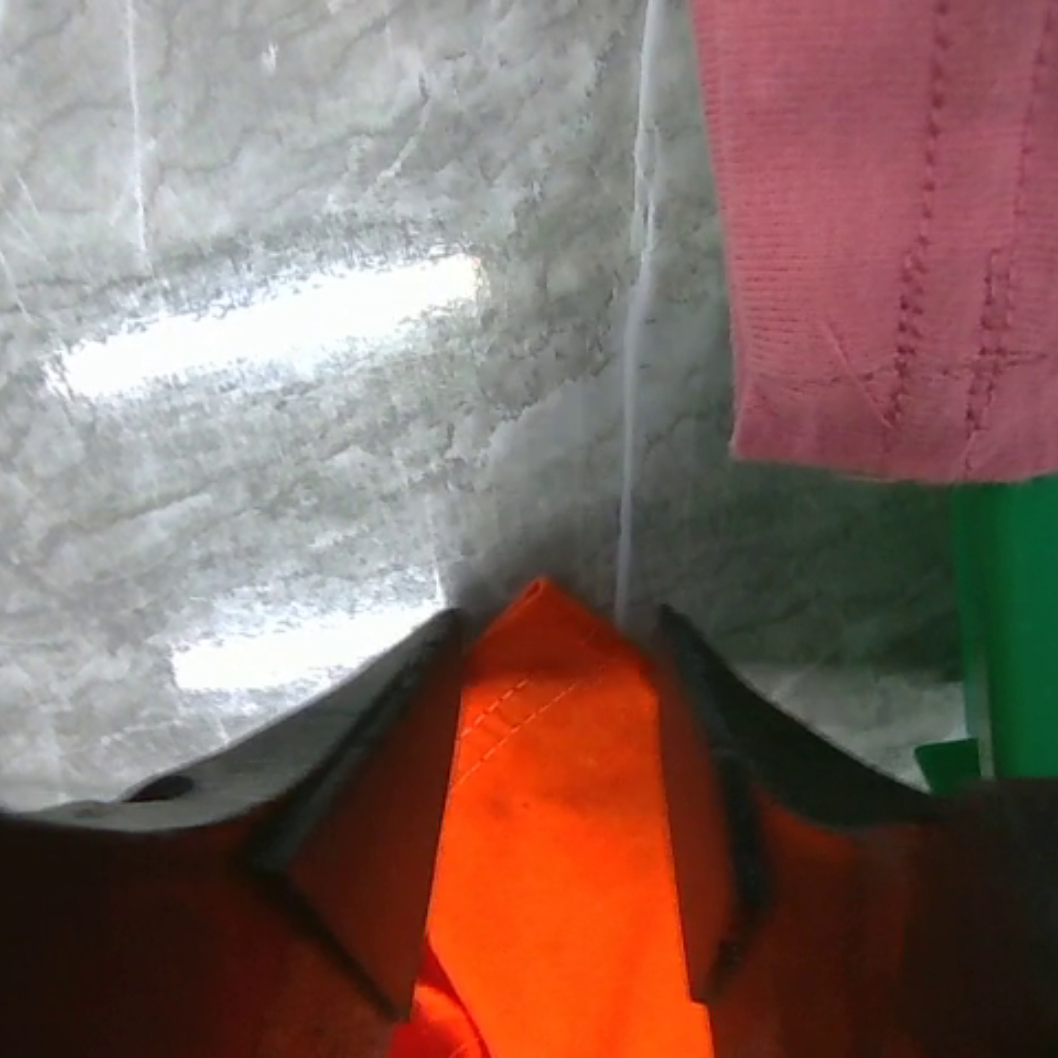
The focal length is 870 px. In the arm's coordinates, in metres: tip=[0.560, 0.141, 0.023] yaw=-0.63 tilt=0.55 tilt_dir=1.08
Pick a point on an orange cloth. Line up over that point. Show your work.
Orange cloth: at (556, 959)
Going straight down, the gripper lands at: (555, 632)
Gap right in the picture: about -0.001 m
Gap up in the picture: about -0.074 m
Picture right, in the arm's axes = (cos(yaw), sin(yaw)) = (cos(-0.63), sin(-0.63)) = (0.808, -0.589)
Picture up, in the arm's axes = (-sin(yaw), cos(yaw)) = (0.589, 0.808)
Move = gap right * picture right + gap up * picture up = -0.001 * (0.808, -0.589) + (-0.074) * (0.589, 0.808) = (-0.044, -0.059) m
New position = tip + move = (0.560, 0.141) + (-0.044, -0.059) = (0.516, 0.082) m
Length of the move = sqrt((-0.044)^2 + (-0.059)^2) = 0.074 m
Already lined up (within 0.02 m)? 0.074 >= 0.02, so no
